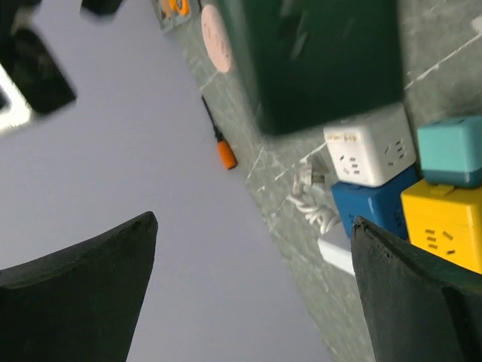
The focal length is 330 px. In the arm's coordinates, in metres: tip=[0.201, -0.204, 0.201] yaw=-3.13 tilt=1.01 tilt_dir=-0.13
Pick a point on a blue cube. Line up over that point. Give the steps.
Blue cube: pixel (453, 139)
Where the gripper would land: (468, 119)
Error right in the picture ≈ 0.001 m
Error up in the picture ≈ -0.013 m
Picture right, in the arm's axes = (cos(yaw), sin(yaw)) = (cos(-3.13), sin(-3.13)) = (-1.000, -0.012)
Picture up, in the arm's axes = (-sin(yaw), cos(yaw)) = (0.012, -1.000)
Move = error right × picture right + error up × picture up = 0.001 × (-1.000, -0.012) + (-0.013) × (0.012, -1.000) = (-0.001, 0.013) m
New position = tip + move = (0.201, -0.204) + (-0.001, 0.013) = (0.200, -0.191) m
Distance to move = √((-0.001)² + 0.013²) = 0.013 m
Lined up before moving (within 0.02 m)? 0.013 < 0.02, so yes
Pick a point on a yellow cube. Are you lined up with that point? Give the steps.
Yellow cube: pixel (466, 224)
Where the gripper would land: (468, 119)
Error right in the picture ≈ 0.040 m
Error up in the picture ≈ -0.049 m
Picture right, in the arm's axes = (cos(yaw), sin(yaw)) = (cos(-3.13), sin(-3.13)) = (-1.000, -0.012)
Picture up, in the arm's axes = (-sin(yaw), cos(yaw)) = (0.012, -1.000)
Move = error right × picture right + error up × picture up = 0.040 × (-1.000, -0.012) + (-0.049) × (0.012, -1.000) = (-0.041, 0.049) m
New position = tip + move = (0.201, -0.204) + (-0.041, 0.049) = (0.160, -0.155) m
Distance to move = √((-0.041)² + 0.049²) = 0.064 m
Lined up (within 0.02 m)? 0.064 ≥ 0.02, so no
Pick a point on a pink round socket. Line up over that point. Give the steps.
Pink round socket: pixel (215, 49)
Where the gripper would land: (468, 119)
Error right in the picture ≈ -0.404 m
Error up in the picture ≈ -0.092 m, after correcting for the viewing angle (in raw pixels, the point is above the landing spot)
Picture right, in the arm's axes = (cos(yaw), sin(yaw)) = (cos(-3.13), sin(-3.13)) = (-1.000, -0.012)
Picture up, in the arm's axes = (-sin(yaw), cos(yaw)) = (0.012, -1.000)
Move = error right × picture right + error up × picture up = -0.404 × (-1.000, -0.012) + (-0.092) × (0.012, -1.000) = (0.403, 0.097) m
New position = tip + move = (0.201, -0.204) + (0.403, 0.097) = (0.604, -0.107) m
Distance to move = √(0.403² + 0.097²) = 0.415 m
Lined up before moving (within 0.02 m)? 0.415 ≥ 0.02, so no
